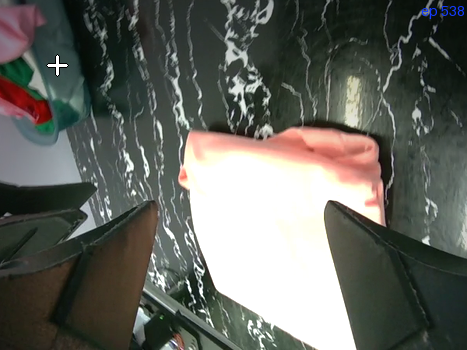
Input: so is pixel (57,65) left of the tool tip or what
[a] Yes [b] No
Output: a
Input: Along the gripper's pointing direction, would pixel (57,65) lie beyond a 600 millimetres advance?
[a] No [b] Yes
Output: a
